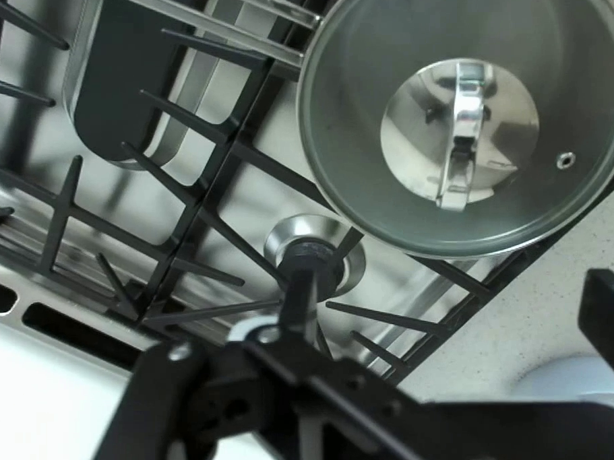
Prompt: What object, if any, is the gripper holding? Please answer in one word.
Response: Nothing

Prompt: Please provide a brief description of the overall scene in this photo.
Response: The photo shows a stove top with black grates over a light metallic surface, viewed from above. A pot with a round glass lid and a shiny metal handle rests on the grates toward the upper right. Dark parts of a gripper are visible along the lower edge, and a speckled pale surface lies to the right of the stove.

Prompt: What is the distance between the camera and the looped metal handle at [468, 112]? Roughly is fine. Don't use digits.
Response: ten inches

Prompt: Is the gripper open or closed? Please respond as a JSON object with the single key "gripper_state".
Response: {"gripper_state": "open"}

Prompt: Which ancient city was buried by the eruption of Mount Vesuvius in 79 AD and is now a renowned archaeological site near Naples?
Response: The ancient city was Pompeii.

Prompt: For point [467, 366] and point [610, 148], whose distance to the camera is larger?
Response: point [467, 366]

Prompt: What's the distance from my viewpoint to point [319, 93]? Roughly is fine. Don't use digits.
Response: ten inches

